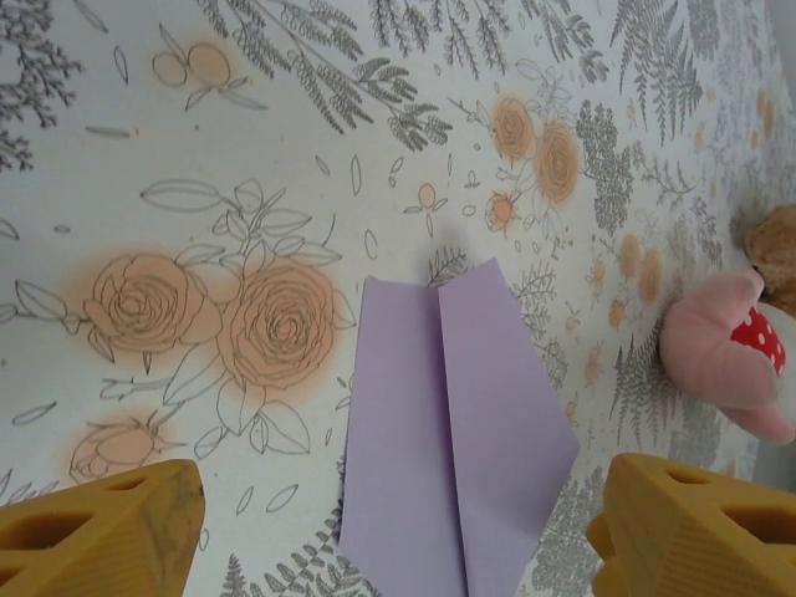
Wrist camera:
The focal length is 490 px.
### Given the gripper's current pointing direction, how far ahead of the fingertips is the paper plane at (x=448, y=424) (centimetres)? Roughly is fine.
10 cm

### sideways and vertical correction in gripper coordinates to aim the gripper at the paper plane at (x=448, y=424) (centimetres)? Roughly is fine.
2 cm to the right / 7 cm down

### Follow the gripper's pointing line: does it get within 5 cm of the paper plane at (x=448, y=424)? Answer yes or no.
no

